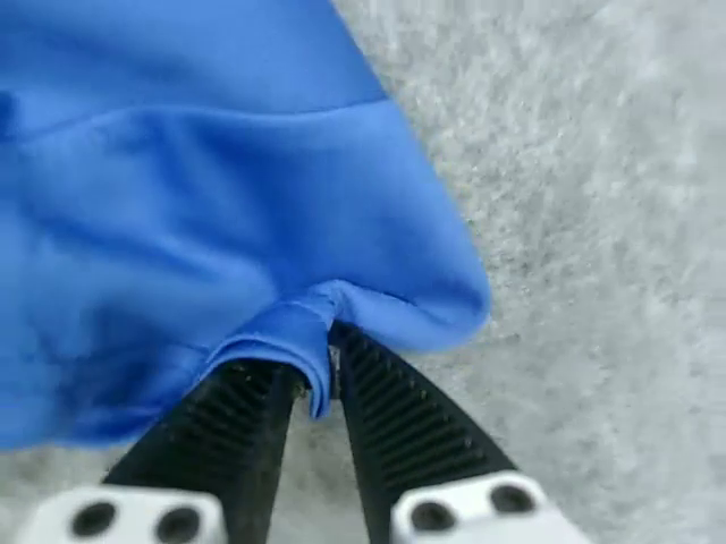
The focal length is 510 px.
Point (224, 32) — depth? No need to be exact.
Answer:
9cm
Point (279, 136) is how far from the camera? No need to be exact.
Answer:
10cm
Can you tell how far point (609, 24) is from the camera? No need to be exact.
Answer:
12cm
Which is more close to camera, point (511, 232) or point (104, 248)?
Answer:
point (104, 248)
